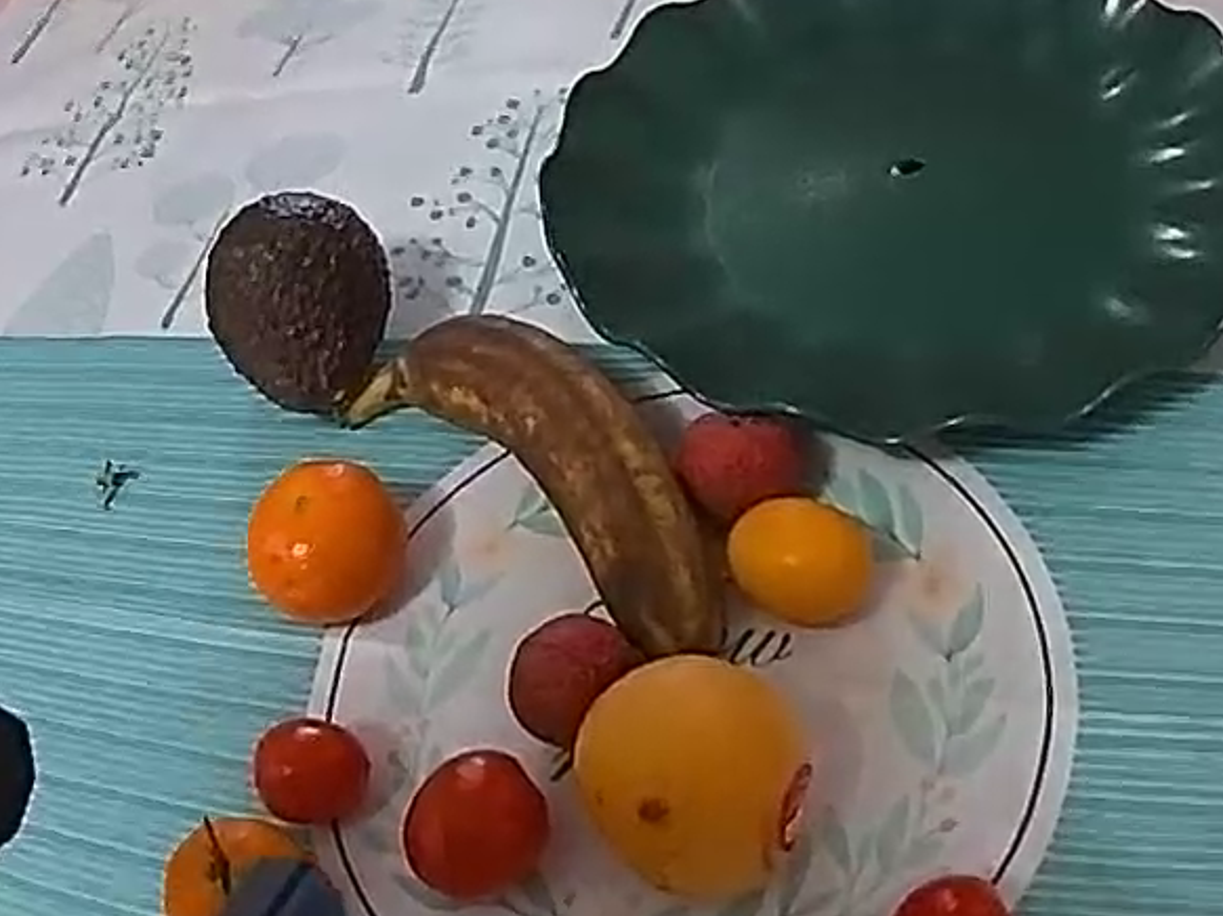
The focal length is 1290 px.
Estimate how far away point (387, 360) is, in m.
0.41
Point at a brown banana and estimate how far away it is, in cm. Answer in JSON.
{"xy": [589, 459], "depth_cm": 33.5}
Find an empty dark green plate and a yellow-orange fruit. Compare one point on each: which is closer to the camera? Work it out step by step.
Empty dark green plate: pixel (915, 175), depth ≈ 41.8 cm
Yellow-orange fruit: pixel (688, 774), depth ≈ 26.9 cm
Depths: 26.9 < 41.8
Closer to the camera: yellow-orange fruit
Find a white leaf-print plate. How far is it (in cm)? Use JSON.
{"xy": [957, 736], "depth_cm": 31.6}
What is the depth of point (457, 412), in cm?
36.7
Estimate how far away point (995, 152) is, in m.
0.42
